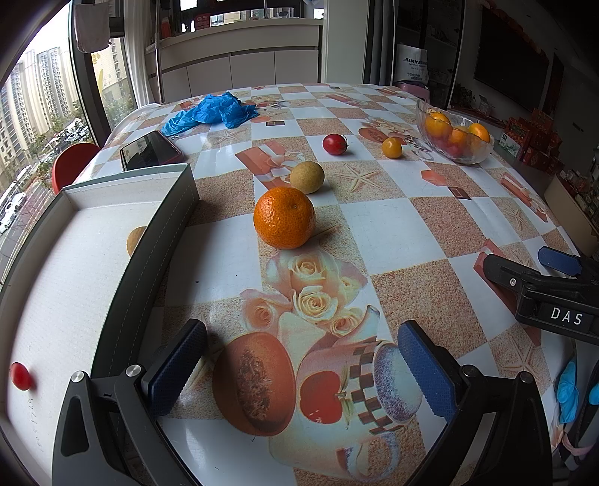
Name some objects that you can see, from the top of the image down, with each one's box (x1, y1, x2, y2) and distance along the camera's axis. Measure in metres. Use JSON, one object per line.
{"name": "clear glass bowl", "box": [417, 99, 494, 165], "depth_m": 0.210}
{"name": "orange fruit", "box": [425, 112, 451, 139], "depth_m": 0.214}
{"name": "orange fruit", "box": [468, 123, 490, 143], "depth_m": 0.218}
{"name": "orange fruit", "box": [447, 126, 468, 147], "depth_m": 0.202}
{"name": "black smartphone", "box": [120, 130, 184, 170], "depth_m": 0.239}
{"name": "red cherry tomato", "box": [323, 134, 348, 155], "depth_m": 0.211}
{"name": "orange fruit", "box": [381, 137, 402, 159], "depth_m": 0.215}
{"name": "brown round fruit", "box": [289, 161, 325, 194], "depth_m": 0.166}
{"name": "orange fruit", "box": [253, 186, 315, 249], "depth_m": 0.125}
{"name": "brown round fruit", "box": [212, 332, 296, 436], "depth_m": 0.098}

